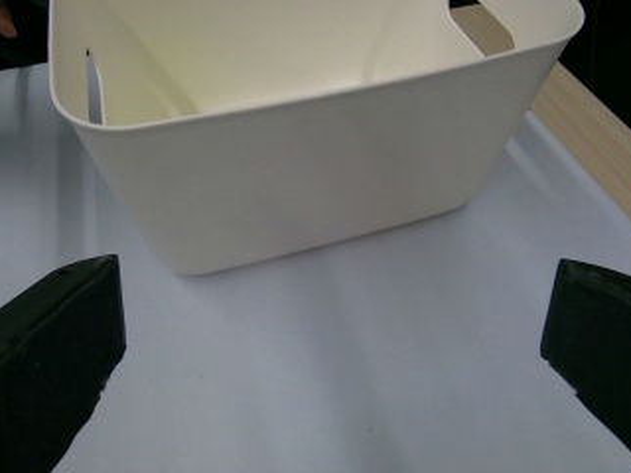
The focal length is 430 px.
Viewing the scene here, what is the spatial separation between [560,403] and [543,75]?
0.187 meters

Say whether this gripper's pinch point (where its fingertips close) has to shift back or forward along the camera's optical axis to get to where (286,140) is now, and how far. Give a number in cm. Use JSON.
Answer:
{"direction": "forward", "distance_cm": 8.4}

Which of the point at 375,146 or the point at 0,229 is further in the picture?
the point at 0,229

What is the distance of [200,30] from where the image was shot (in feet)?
1.064

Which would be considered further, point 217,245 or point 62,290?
point 217,245

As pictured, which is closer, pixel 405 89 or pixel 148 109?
pixel 405 89

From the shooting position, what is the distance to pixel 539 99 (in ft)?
1.439

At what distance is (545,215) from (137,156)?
29.7 cm

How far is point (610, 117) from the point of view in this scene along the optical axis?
436mm

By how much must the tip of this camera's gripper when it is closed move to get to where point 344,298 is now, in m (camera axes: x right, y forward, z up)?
(0.017, 0.179, -0.036)

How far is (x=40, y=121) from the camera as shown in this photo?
1.215ft

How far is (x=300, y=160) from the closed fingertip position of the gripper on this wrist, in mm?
109

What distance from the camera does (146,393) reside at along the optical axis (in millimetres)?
252

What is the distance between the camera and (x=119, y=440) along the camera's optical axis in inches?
9.33

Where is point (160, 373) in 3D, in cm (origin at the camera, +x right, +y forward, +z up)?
(-9.6, 25.9, -8.5)

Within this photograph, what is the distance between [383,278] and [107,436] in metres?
0.197

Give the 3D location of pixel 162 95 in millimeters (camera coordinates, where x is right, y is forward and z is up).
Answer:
(-128, 350, 118)

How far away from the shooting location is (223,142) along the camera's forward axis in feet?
0.607

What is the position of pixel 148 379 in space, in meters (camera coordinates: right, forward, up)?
(-0.102, 0.257, -0.088)

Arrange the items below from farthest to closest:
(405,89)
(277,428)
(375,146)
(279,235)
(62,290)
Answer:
(279,235) → (277,428) → (375,146) → (405,89) → (62,290)

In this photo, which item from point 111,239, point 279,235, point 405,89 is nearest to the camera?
point 405,89

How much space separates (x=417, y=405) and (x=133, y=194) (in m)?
0.199

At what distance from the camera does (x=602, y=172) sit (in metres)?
0.393

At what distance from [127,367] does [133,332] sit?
0.91 inches

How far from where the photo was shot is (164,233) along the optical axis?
240 mm

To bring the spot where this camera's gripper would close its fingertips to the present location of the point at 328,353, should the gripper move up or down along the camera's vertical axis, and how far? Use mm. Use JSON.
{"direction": "down", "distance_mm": 67}

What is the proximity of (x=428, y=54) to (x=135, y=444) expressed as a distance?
346 millimetres
